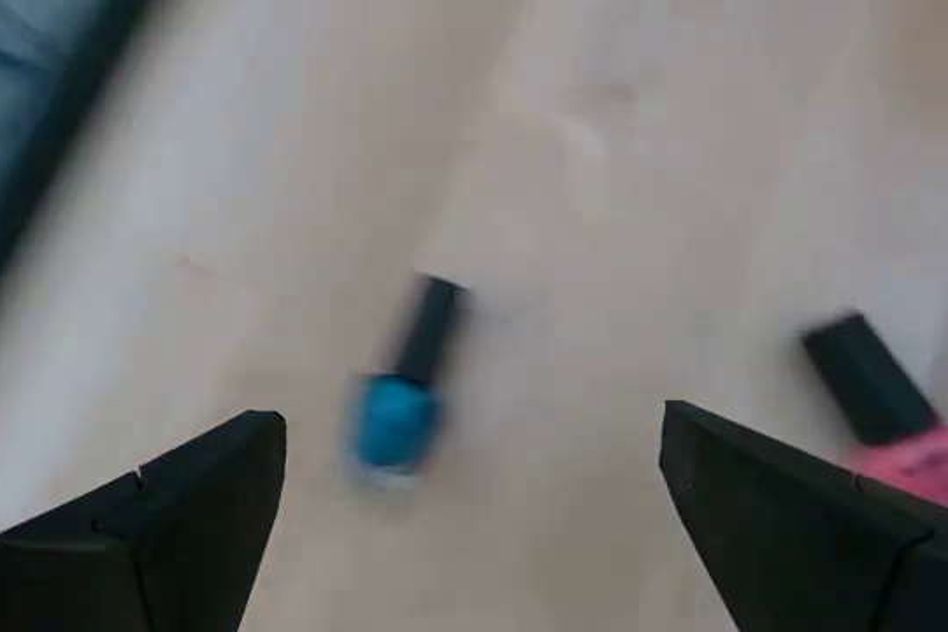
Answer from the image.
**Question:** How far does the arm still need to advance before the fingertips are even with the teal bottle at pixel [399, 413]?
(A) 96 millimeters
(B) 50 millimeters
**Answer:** (B)

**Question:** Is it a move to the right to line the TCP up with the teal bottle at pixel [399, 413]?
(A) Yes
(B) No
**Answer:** (B)

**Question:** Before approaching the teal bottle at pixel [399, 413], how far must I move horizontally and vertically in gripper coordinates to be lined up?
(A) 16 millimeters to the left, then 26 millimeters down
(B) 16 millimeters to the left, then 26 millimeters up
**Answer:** (A)

